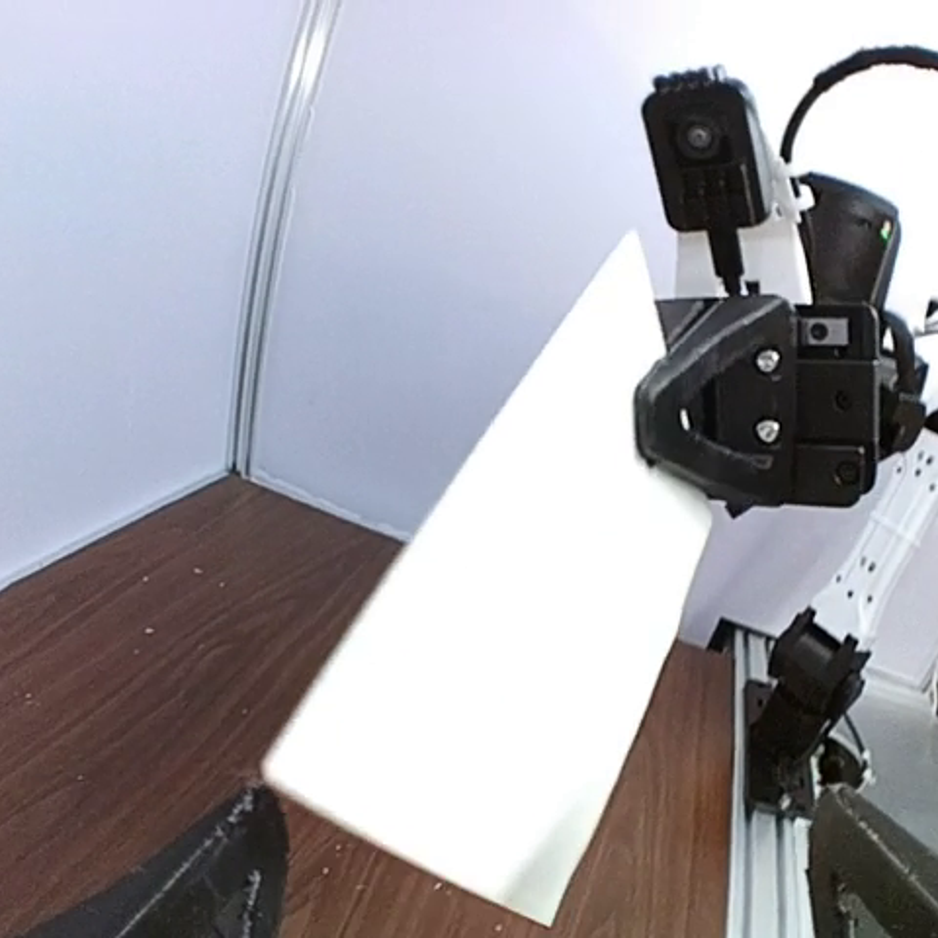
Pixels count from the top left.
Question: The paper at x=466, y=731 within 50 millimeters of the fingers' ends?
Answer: yes

